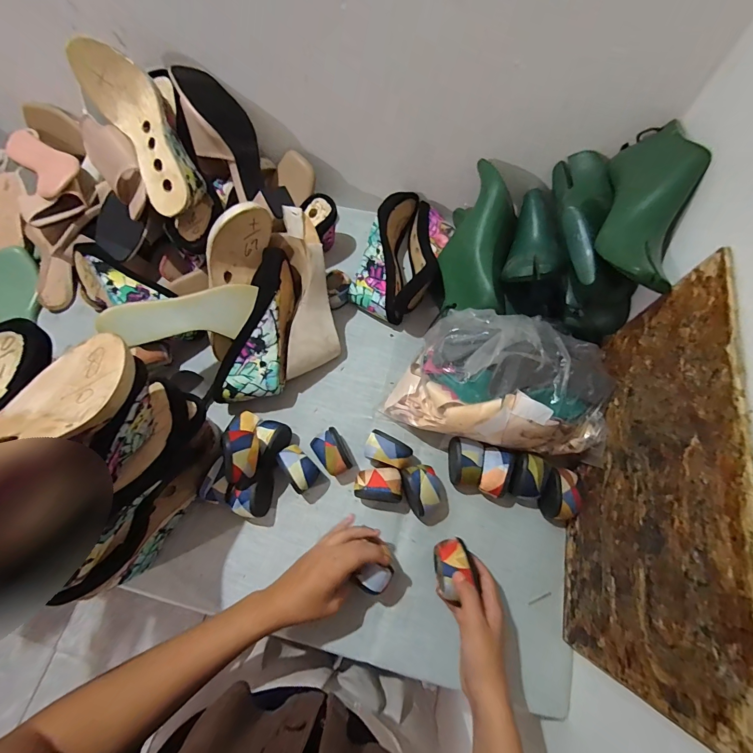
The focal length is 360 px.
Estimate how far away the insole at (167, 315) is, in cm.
49.2
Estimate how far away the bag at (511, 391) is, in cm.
47.9
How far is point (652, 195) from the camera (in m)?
0.37
